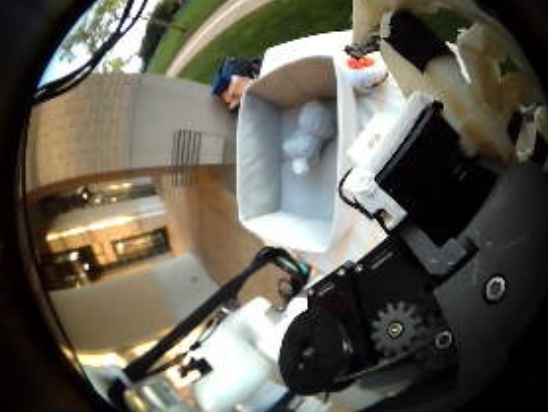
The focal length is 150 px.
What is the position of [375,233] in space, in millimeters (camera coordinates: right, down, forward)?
(239, 70, 308)

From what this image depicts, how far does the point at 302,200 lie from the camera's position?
0.417 metres

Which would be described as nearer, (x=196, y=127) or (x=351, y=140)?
(x=351, y=140)

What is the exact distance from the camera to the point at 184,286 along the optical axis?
321.1 cm

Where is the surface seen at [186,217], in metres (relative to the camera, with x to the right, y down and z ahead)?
(-2.416, 0.355, 3.845)

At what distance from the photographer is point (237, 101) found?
1.213 metres

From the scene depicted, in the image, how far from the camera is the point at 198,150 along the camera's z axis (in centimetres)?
124.4

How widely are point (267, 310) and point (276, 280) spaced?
173.4cm

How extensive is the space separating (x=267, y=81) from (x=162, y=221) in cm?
602.9

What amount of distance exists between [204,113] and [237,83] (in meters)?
0.443

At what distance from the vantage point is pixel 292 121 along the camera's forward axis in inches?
15.22

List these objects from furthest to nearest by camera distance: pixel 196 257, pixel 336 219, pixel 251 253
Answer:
pixel 196 257, pixel 251 253, pixel 336 219

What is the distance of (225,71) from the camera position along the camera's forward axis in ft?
3.151

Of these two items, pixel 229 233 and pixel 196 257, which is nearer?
pixel 229 233

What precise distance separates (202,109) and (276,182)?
1.326 m

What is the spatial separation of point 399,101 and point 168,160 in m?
1.560

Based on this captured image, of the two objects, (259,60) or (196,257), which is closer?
(259,60)

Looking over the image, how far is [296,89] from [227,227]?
233.1cm

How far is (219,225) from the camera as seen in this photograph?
2.555 meters

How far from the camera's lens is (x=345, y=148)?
0.664 feet

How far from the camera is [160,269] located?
352.1 cm

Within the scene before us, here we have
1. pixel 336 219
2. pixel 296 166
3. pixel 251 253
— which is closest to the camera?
pixel 336 219

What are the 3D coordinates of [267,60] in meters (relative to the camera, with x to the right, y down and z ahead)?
(-0.042, -0.546, 0.410)
